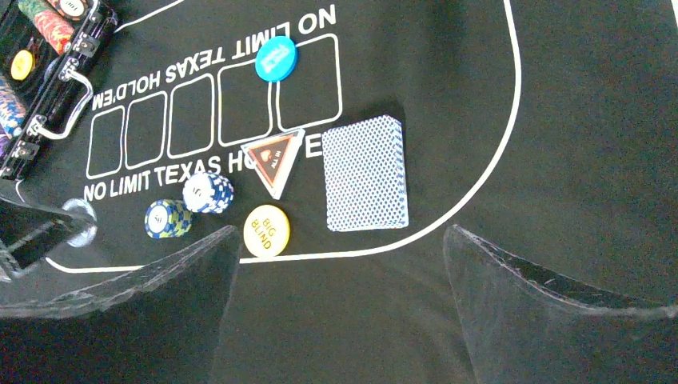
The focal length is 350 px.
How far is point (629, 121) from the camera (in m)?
0.231
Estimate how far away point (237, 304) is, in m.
0.336
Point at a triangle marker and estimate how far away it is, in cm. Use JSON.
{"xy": [272, 151], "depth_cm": 33.8}
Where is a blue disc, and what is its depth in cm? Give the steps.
Position in the image: (276, 55)
Edge pixels: (259, 76), (293, 42)
Size in the image = √((293 - 259)² + (76 - 42)²) = 48 px
Real size ≈ 5.0 cm
Depth = focal length × real size / size in the image = 350 × 5.0 / 48 = 36.5 cm
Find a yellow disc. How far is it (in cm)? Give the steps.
Position in the image: (267, 223)
Edge pixels: (266, 205), (266, 256)
Size in the image = 256 - 205 = 51 px
Real size ≈ 4.9 cm
Depth = focal length × real size / size in the image = 350 × 4.9 / 51 = 33.6 cm
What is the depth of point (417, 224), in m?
0.279
